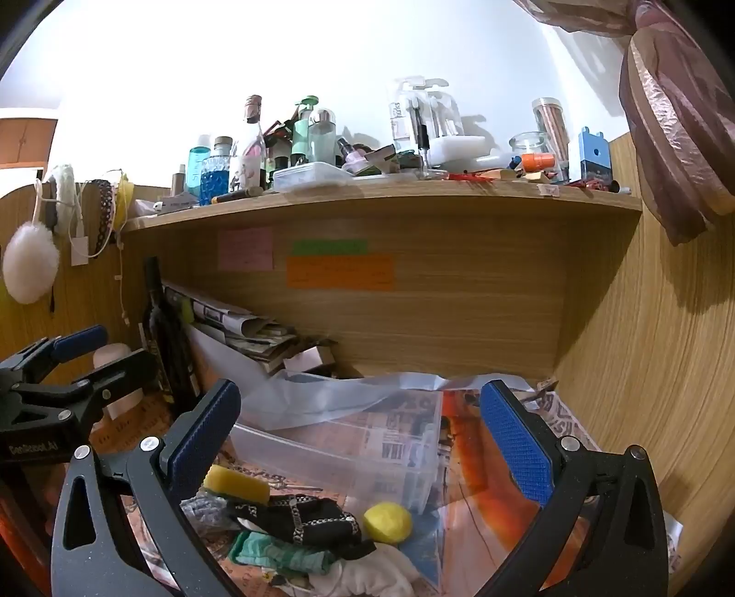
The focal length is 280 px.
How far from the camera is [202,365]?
0.410 metres

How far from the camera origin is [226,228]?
0.527 metres

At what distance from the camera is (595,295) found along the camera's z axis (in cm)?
30.0

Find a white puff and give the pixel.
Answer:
(30, 264)

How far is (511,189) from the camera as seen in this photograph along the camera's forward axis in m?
0.217

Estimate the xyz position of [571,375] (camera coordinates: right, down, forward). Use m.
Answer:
(0.341, 0.115, 0.357)

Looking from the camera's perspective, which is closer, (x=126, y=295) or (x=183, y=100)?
(x=126, y=295)

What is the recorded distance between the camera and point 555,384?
0.410m

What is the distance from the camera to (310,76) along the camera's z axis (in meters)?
0.439

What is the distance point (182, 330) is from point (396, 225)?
39.7 centimetres

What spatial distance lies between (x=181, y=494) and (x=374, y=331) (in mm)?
463

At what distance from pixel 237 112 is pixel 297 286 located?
0.436 m

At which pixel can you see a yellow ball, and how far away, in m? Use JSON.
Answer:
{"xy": [387, 522], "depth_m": 0.203}

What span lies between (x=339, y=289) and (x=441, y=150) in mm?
312

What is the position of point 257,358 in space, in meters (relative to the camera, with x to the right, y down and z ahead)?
(-0.173, 0.090, 0.449)

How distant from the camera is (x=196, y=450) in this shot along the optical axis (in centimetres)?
6.8

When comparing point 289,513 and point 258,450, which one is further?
point 258,450

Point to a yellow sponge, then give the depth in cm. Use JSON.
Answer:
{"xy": [237, 482], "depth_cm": 20.0}

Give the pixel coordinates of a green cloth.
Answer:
[276, 554]

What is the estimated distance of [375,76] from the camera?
1.356 feet

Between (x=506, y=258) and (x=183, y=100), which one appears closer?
(x=506, y=258)

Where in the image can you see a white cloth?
(368, 574)
